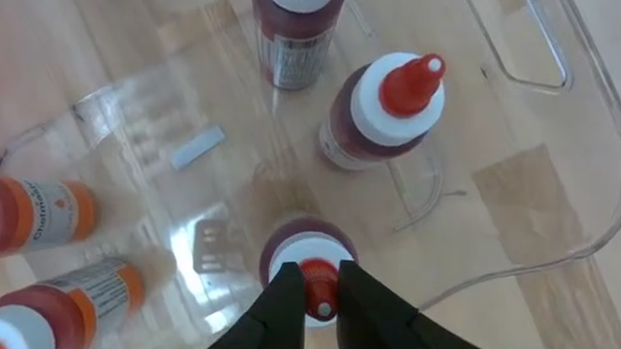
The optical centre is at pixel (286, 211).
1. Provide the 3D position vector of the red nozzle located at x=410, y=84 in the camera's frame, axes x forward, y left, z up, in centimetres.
11.3, -3.5, 3.6
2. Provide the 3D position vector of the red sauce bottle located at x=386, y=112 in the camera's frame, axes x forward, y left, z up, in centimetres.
12.5, -3.1, 3.1
